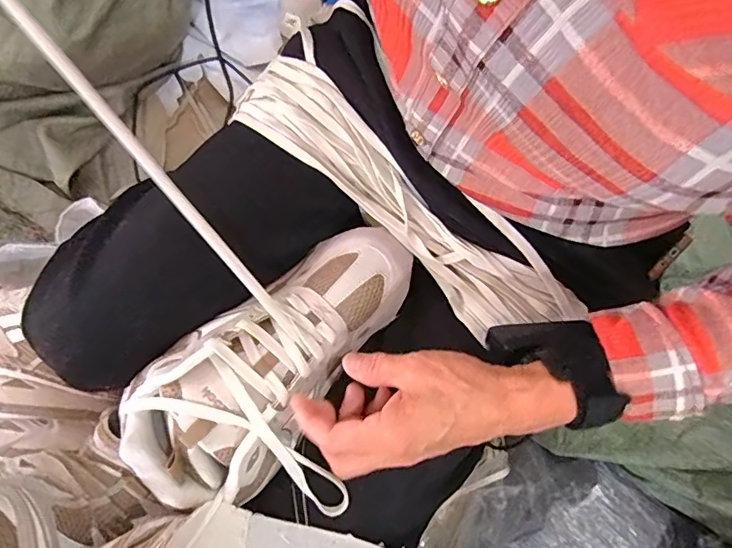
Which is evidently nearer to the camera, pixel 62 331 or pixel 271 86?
pixel 62 331

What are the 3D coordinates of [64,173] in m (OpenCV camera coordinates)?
(-0.417, -0.140, 0.718)

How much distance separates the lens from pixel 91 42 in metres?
0.616

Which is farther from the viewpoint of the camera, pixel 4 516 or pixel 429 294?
pixel 429 294

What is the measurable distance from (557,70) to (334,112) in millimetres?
224

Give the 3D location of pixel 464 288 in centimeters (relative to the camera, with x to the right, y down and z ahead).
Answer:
(7.6, 1.1, 39.9)

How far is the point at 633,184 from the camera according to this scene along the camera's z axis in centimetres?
20.7

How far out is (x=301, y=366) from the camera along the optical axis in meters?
0.359

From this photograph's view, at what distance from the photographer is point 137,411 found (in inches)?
14.04

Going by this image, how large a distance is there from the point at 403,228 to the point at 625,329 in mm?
170

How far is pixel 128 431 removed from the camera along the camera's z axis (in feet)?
1.160

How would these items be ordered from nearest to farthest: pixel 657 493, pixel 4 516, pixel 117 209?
1. pixel 4 516
2. pixel 117 209
3. pixel 657 493

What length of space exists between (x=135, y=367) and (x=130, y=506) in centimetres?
12.6

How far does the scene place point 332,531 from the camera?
355 mm

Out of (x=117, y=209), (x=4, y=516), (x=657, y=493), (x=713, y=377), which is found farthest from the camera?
(x=657, y=493)

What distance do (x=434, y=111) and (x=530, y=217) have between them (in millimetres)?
103

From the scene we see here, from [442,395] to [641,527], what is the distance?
1.557ft

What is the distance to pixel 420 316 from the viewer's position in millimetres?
413

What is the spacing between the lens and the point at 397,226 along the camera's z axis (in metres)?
0.402

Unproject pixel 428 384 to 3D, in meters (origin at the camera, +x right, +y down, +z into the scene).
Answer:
(0.036, 0.064, 0.302)

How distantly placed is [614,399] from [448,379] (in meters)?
0.090

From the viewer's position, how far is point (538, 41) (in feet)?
0.636
